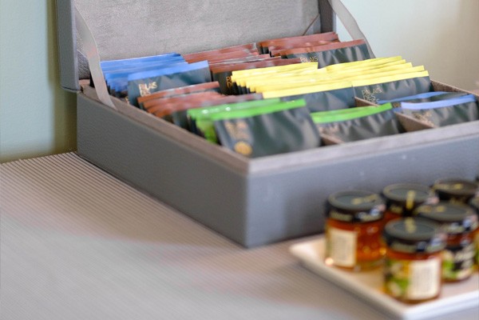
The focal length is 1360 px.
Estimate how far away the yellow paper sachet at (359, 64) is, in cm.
134.0
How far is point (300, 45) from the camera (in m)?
1.397
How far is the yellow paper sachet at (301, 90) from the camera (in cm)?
123.5
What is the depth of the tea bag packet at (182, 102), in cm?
120.7
